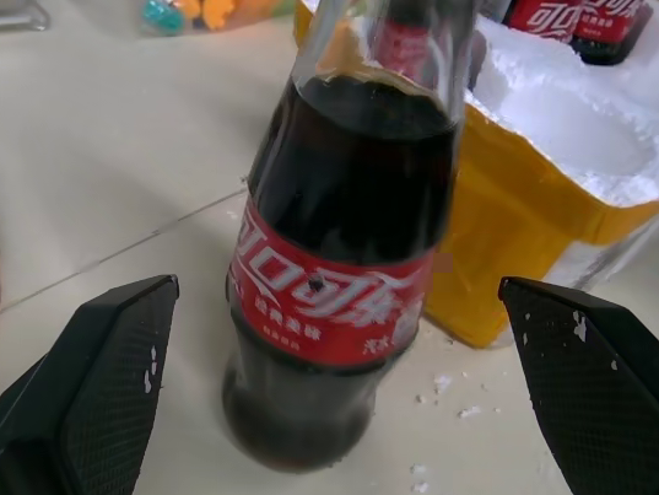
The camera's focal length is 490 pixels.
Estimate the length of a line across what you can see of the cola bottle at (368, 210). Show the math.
Actual span ≈ 4.8 cm
Edges: (248, 184), (444, 227)
Span in the image = √((444 − 248)² + (227 − 184)²) = 201 px
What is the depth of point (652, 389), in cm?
6.1
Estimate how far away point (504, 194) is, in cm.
16.6
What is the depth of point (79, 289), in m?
0.217
